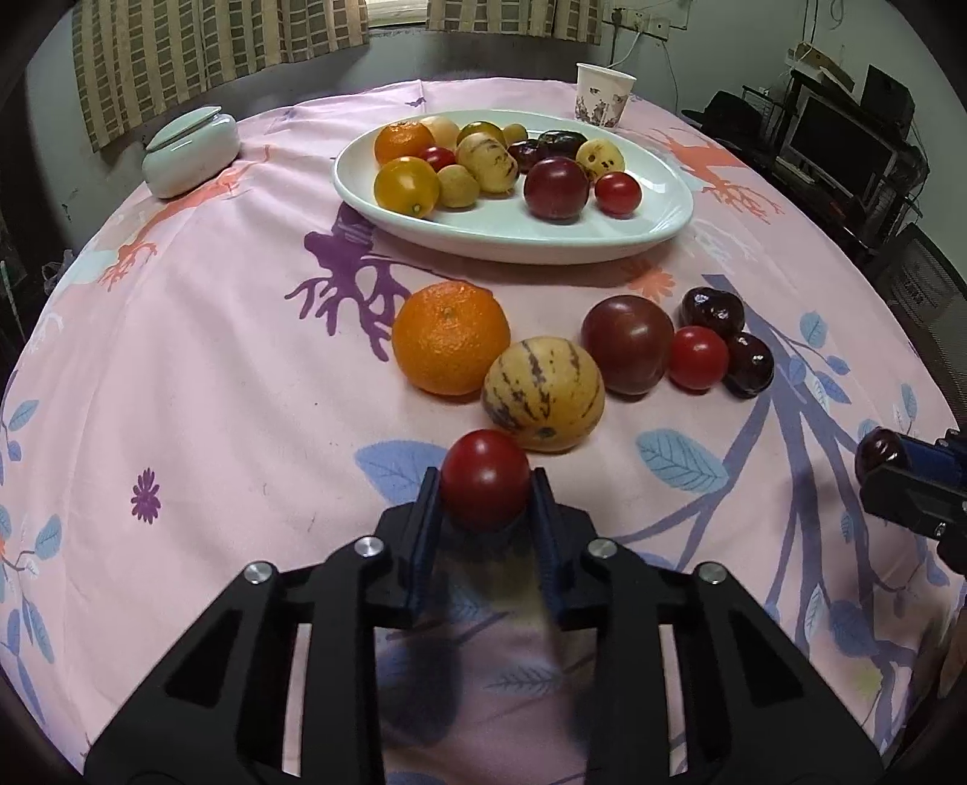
**Question:** Would you mind estimating how wide the small red tomato at pixel (x=485, y=479) is? Round it. Tell me briefly.
**Answer:** About 3 centimetres, judging by the image.

**Question:** Is the striped yellow fruit at pixel (x=543, y=394) nearer to the camera than the brown-red tomato at pixel (x=627, y=343), or the other way round? Answer in a sentence.
**Answer:** The striped yellow fruit is the nearer one.

**Question:** Depth reading at the small red tomato at pixel (x=485, y=479)? Round it. Tell me briefly.
**Answer:** Roughly 10 centimetres from the viewpoint.

